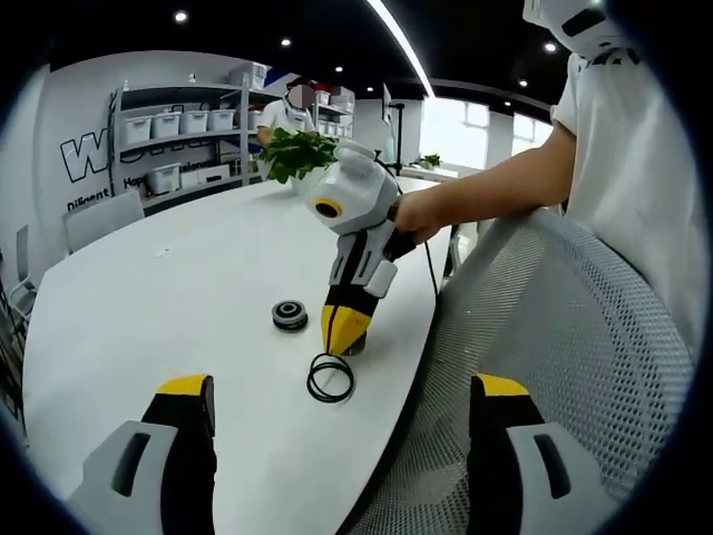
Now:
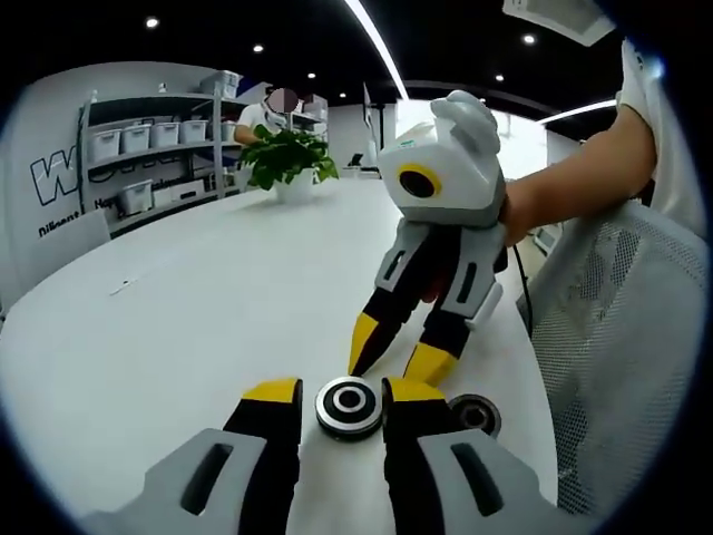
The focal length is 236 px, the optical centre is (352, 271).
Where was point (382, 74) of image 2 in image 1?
[408, 71]
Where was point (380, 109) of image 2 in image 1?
[399, 109]
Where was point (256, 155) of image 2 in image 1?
[275, 153]
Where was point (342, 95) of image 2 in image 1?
[369, 89]
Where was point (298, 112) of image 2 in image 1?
[324, 104]
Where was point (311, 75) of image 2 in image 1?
[338, 68]
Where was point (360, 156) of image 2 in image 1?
[379, 152]
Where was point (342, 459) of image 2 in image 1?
[281, 344]
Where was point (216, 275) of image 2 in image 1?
[235, 249]
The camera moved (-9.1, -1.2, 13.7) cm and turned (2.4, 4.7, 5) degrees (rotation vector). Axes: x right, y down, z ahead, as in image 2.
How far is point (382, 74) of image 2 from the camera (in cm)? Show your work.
Match in image 1: (408, 71)
Lens distortion: too large to triangulate
Estimated depth ≈ 342.7 cm
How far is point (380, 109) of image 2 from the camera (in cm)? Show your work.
Match in image 1: (399, 109)
Lens distortion: too large to triangulate
Estimated depth ≈ 178.4 cm
